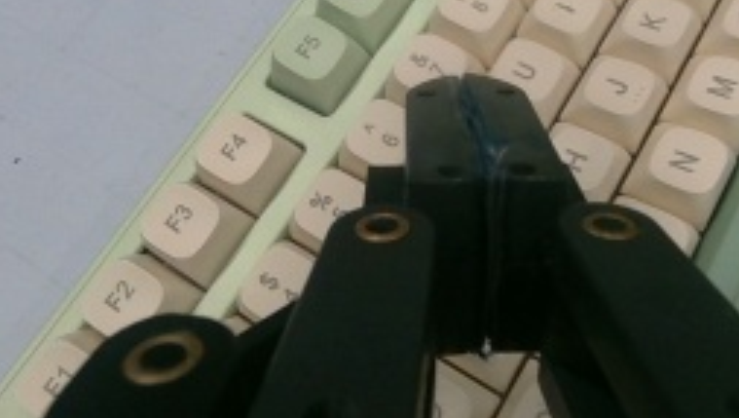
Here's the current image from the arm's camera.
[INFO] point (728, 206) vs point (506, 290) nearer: point (506, 290)
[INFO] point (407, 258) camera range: 0.073 m
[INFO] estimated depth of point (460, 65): 0.137 m
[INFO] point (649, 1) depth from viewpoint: 0.134 m
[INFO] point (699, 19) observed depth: 0.132 m
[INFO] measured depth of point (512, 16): 0.141 m
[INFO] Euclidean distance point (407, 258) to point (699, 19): 0.102 m
